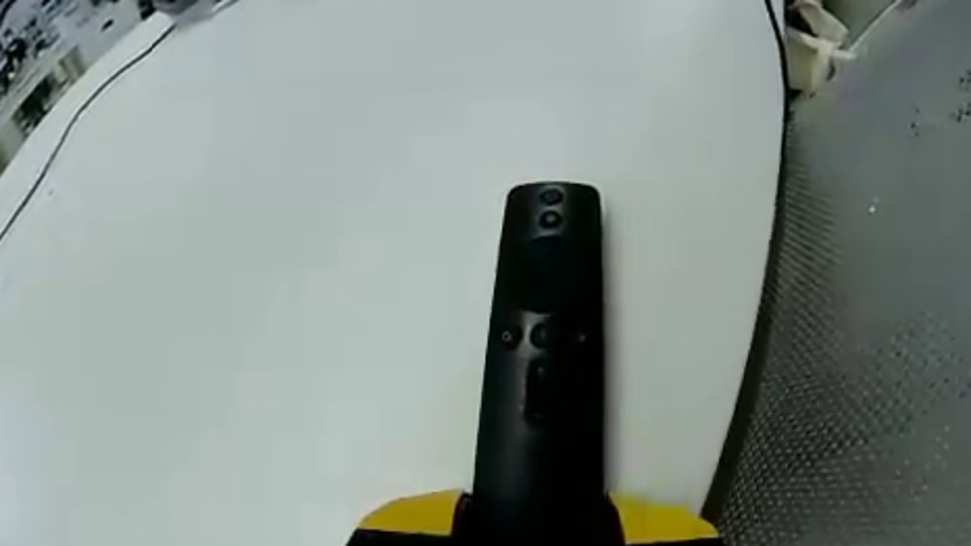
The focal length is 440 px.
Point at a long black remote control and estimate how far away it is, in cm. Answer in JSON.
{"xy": [534, 511], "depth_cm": 10.3}
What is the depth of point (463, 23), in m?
0.28
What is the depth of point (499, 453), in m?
0.11
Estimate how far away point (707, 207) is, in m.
0.18
